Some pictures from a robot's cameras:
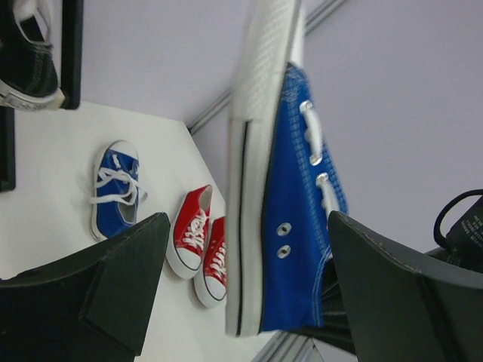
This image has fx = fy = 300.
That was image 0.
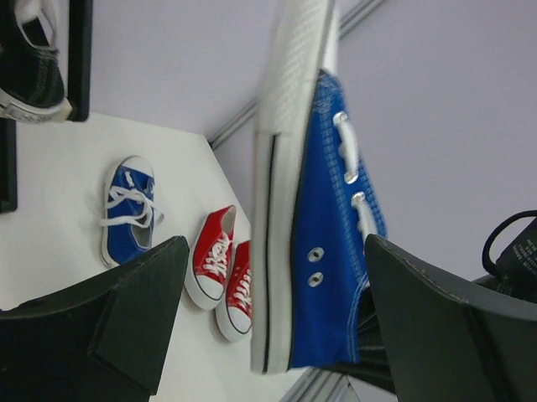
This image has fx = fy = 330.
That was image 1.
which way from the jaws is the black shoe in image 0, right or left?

left

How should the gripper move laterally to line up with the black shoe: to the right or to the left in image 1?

left

